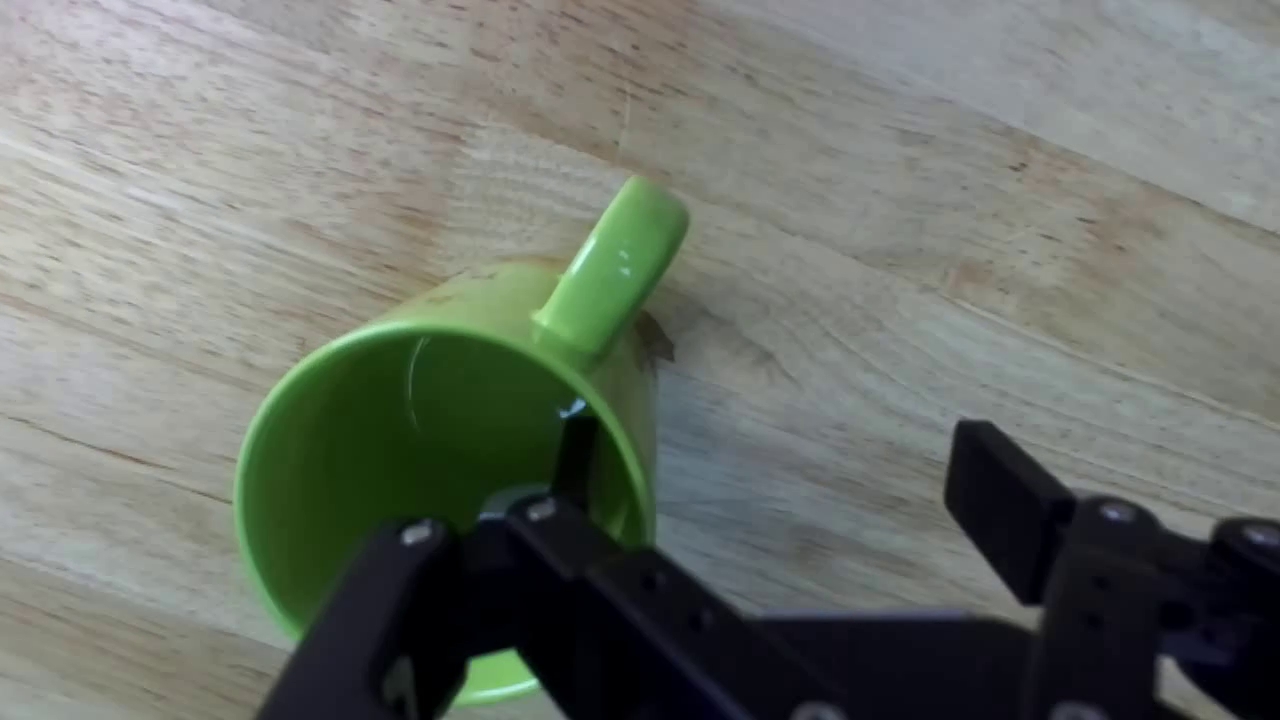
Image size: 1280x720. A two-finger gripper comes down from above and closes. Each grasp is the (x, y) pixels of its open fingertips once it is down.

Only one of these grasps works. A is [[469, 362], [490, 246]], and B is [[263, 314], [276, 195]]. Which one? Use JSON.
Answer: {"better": "A", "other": "misses"}

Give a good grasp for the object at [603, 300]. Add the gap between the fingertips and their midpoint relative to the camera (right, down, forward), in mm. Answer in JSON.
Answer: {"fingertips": [[301, 309], [655, 360]], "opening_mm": 81, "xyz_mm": [-37, -6, 166]}

